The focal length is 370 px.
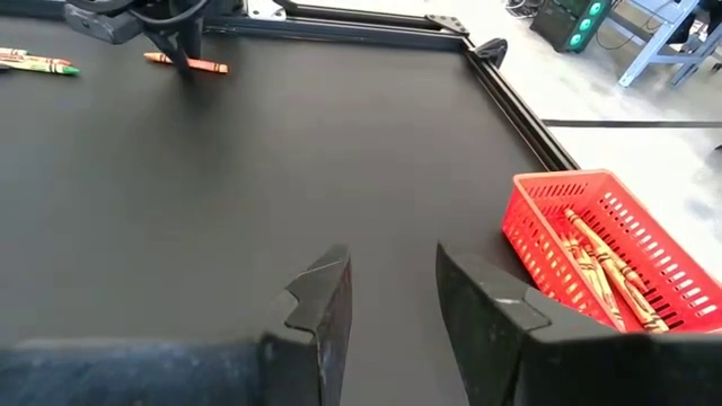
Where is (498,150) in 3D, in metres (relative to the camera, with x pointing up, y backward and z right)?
(0.058, -0.423, 0.159)

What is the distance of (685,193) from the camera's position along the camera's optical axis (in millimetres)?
1879

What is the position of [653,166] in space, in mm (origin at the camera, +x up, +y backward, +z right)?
(190, -1997, 1613)

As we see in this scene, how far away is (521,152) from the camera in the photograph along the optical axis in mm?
430

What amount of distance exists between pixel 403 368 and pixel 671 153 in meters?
2.630

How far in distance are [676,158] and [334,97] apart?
249.0 cm

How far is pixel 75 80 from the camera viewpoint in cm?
37.6

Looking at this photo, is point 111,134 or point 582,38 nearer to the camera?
point 111,134

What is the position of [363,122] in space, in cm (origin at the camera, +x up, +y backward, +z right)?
(8.9, -41.5, 0.5)

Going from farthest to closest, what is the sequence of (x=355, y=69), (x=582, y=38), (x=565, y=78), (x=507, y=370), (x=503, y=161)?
(x=582, y=38)
(x=565, y=78)
(x=355, y=69)
(x=503, y=161)
(x=507, y=370)

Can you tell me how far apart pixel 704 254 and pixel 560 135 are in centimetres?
82.9

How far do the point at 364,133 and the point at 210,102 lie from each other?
0.169 metres

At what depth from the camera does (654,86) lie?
2.689 metres

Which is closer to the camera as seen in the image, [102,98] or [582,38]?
[102,98]

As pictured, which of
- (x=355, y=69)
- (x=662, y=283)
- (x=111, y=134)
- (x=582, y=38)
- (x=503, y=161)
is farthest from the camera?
(x=582, y=38)

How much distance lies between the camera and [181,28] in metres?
0.369

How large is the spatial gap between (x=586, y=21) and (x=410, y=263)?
10.408ft

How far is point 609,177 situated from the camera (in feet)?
1.094

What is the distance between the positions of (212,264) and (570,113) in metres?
2.418

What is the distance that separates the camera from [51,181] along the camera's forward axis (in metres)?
0.289

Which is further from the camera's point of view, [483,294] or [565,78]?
[565,78]

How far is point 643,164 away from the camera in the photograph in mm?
1993

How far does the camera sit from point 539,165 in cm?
41.9
